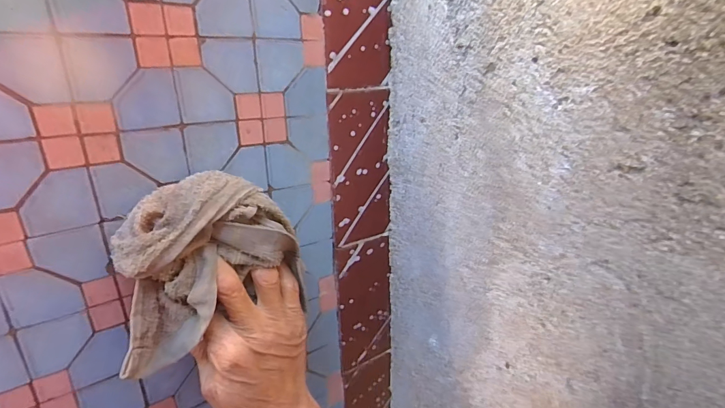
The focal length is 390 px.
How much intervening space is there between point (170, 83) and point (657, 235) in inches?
12.65

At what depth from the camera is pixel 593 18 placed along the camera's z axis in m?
0.22

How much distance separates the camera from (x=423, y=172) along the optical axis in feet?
1.19

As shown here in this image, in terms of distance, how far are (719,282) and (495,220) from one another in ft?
0.45

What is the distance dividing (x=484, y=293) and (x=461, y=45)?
0.20m

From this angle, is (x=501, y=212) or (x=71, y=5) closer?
(x=71, y=5)

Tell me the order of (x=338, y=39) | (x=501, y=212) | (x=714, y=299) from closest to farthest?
1. (x=714, y=299)
2. (x=501, y=212)
3. (x=338, y=39)

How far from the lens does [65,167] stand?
24.8 centimetres

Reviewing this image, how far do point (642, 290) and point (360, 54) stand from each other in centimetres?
27.5

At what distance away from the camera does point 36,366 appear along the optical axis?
262 millimetres

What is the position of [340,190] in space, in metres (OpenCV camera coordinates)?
(-0.021, -0.013, 0.371)

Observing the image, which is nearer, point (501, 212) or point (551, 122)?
point (551, 122)

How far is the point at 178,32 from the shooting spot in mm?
267

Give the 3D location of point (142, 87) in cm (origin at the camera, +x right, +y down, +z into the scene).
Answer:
(-14.9, -7.8, 26.2)

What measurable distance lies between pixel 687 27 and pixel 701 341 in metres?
0.16

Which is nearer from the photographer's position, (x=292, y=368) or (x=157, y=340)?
(x=157, y=340)

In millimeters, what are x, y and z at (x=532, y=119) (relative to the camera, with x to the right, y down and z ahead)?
(116, -58, 266)

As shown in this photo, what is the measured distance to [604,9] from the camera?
0.22 metres

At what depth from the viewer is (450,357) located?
37.8 centimetres

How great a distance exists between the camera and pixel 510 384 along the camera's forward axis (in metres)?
0.32

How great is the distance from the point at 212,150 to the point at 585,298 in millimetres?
287

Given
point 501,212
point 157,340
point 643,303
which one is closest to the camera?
point 643,303

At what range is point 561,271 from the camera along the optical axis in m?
0.27
